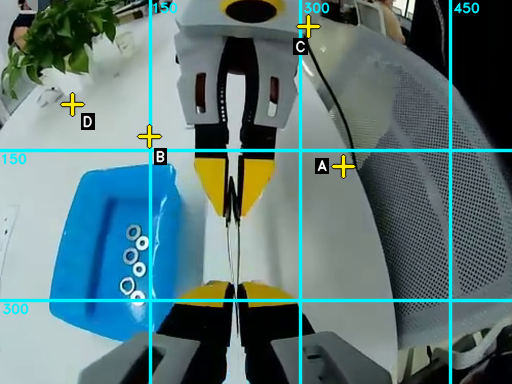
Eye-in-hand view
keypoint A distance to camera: 11 inches.
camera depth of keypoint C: 3 inches.
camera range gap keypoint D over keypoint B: 3 inches.
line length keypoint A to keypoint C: 8 inches.
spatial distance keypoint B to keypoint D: 14 inches.
